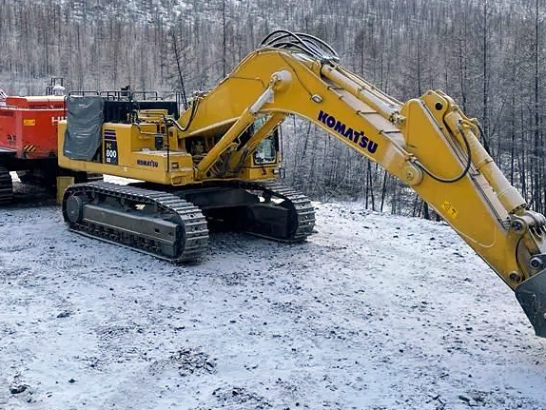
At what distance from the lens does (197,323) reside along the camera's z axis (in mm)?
7005

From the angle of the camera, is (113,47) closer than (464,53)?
No

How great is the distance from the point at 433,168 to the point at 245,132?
352 cm

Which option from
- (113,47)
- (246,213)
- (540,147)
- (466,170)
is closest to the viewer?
(466,170)

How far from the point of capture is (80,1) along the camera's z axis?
7114 cm

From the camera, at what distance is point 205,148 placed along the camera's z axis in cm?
1003

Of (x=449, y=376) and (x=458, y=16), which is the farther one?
(x=458, y=16)

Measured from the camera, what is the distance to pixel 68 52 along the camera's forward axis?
55.2m

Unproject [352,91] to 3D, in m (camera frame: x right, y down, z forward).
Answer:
(0.86, -1.23, 7.61)

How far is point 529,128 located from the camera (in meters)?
27.9

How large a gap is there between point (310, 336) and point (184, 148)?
4.05m

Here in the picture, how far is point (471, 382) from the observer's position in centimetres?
583

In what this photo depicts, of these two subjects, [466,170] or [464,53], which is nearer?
[466,170]

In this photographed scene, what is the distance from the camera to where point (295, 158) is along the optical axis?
32309 mm

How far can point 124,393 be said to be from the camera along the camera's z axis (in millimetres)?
5568

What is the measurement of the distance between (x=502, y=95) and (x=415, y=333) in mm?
23882

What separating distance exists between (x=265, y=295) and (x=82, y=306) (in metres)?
1.99

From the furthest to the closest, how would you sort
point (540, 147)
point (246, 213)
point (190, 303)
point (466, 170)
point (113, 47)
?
point (113, 47) → point (540, 147) → point (246, 213) → point (190, 303) → point (466, 170)

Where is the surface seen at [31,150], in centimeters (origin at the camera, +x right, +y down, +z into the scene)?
(-433, -96, 1224)

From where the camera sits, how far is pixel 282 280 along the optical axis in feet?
27.5

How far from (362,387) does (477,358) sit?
46.3 inches

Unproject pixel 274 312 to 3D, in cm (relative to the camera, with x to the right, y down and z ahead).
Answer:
(1, 110, 734)

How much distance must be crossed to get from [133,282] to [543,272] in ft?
14.9
